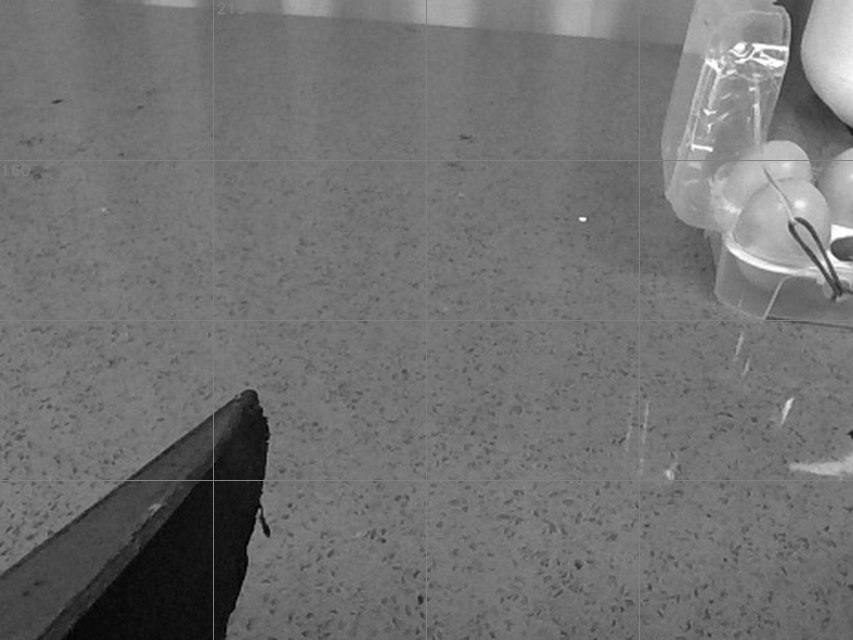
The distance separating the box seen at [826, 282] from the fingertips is twenty-six centimetres.
